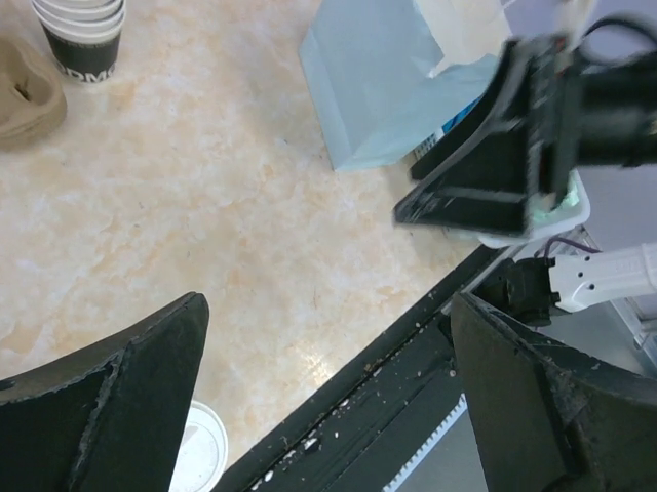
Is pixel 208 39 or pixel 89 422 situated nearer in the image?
pixel 89 422

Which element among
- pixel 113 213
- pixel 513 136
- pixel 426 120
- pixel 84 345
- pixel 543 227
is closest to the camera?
pixel 513 136

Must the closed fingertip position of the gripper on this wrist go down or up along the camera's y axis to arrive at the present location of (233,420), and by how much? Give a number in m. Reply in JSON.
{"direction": "down", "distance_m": 0.183}

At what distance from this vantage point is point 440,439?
1.984 ft

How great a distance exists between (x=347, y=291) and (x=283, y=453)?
0.724 ft

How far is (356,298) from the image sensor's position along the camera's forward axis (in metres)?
0.622

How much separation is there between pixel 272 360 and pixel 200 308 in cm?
42.3

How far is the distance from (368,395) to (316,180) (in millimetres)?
307

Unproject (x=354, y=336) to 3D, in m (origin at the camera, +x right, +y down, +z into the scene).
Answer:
(0.035, 0.123, 0.603)

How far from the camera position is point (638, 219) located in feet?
2.531

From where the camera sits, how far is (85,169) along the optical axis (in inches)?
20.59

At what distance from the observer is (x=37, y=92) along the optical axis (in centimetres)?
47.4

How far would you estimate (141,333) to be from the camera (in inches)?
4.10

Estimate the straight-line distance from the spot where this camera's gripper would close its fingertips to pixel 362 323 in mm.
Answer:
476

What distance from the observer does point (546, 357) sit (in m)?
0.089

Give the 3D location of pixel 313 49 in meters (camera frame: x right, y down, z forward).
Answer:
(-0.022, -0.295, 0.663)

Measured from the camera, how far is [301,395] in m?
0.552

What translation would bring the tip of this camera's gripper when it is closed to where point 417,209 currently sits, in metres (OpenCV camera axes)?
(0.054, -0.042, 0.122)

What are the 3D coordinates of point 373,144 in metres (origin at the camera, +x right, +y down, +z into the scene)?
(0.060, -0.138, 0.602)

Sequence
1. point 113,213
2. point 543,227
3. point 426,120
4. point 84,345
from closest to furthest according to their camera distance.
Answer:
point 84,345
point 113,213
point 426,120
point 543,227

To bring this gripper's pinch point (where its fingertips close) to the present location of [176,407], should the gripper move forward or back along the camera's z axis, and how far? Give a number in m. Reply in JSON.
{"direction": "back", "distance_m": 0.029}

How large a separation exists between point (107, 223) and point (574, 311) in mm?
580

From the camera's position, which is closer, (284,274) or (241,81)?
(284,274)

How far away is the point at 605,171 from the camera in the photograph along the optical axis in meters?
0.776

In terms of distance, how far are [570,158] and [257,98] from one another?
0.496 metres

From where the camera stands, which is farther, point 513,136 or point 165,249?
point 165,249

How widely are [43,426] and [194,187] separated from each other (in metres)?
0.533
